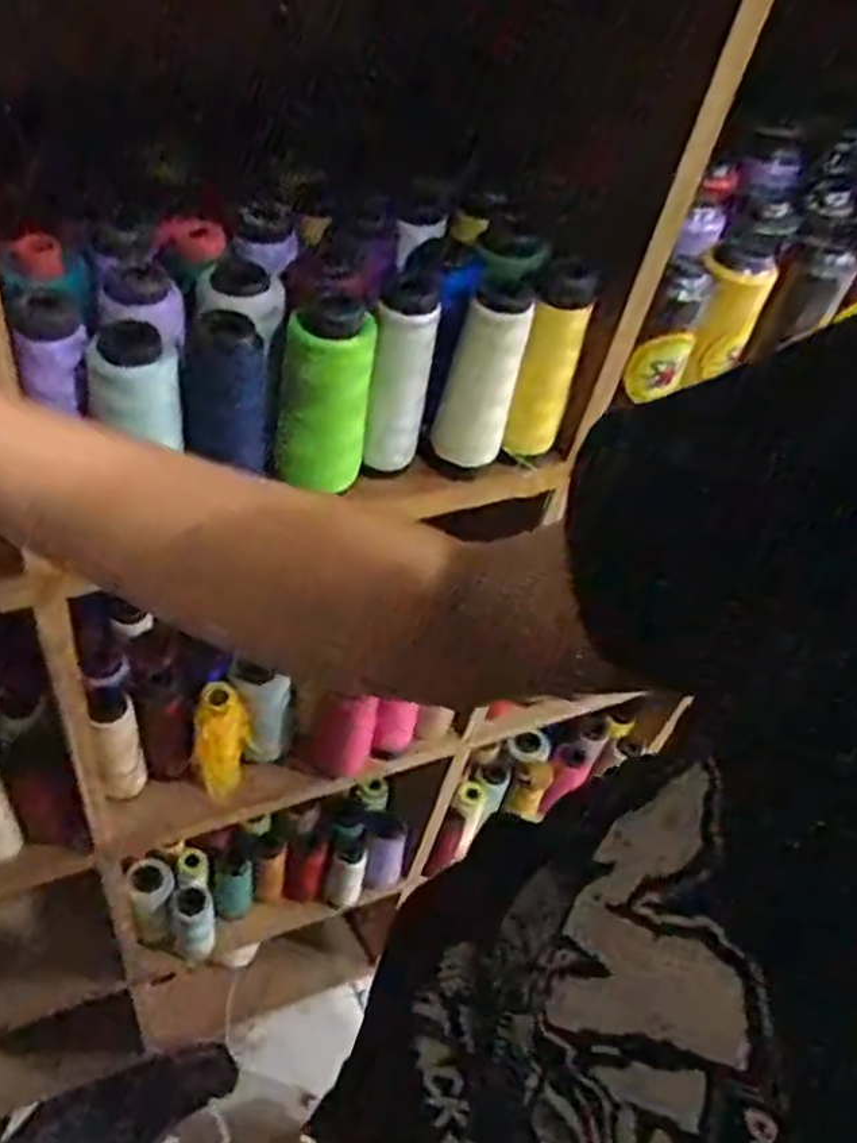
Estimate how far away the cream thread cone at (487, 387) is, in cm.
51.1
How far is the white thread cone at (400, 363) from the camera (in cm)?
50.2
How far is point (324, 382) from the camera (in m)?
0.463
